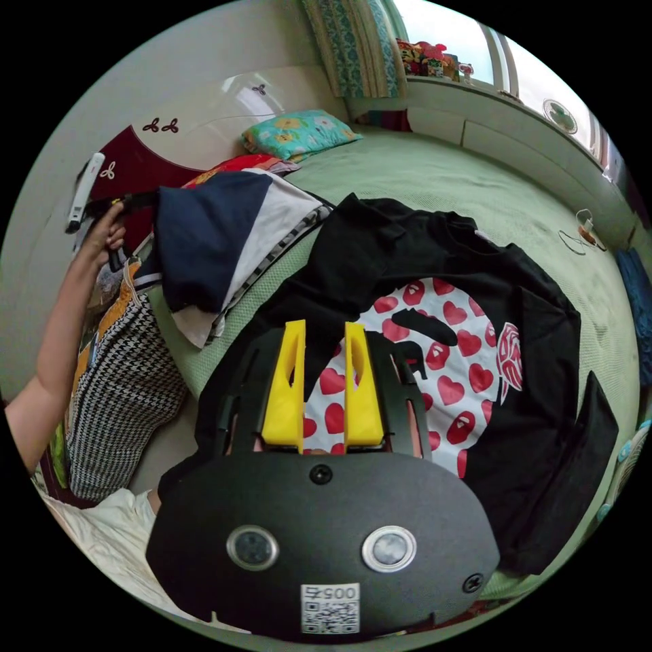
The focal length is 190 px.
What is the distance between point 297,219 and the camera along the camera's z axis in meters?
0.34

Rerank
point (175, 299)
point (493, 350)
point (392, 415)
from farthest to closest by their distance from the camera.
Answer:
point (175, 299)
point (493, 350)
point (392, 415)

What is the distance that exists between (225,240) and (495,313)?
48.1 cm

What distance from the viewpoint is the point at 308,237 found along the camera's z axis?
367 mm

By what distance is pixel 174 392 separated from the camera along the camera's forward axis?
698 millimetres

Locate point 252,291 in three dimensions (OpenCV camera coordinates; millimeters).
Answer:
(-145, -74, 340)

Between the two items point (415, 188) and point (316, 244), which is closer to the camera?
point (316, 244)

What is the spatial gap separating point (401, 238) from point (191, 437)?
3.797 feet

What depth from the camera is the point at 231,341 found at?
31.8 centimetres

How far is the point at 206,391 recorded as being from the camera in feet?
0.95

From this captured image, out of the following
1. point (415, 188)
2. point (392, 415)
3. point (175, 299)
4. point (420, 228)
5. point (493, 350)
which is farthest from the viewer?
point (415, 188)

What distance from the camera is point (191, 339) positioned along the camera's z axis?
0.32 meters

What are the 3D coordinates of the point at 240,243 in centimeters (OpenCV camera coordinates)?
(-16.1, -15.8, 30.2)

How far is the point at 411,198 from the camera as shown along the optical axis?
0.38 meters

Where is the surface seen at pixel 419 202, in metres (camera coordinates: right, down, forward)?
(0.231, -0.320, 0.375)

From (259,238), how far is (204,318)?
0.19 meters

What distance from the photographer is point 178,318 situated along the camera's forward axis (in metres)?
0.33

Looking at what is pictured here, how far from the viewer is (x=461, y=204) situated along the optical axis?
14.04 inches

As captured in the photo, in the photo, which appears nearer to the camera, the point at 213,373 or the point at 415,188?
the point at 213,373

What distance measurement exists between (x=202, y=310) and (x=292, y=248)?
217mm

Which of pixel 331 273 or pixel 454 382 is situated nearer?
pixel 454 382

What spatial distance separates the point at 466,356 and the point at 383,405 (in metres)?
0.23

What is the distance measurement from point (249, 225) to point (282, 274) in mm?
118
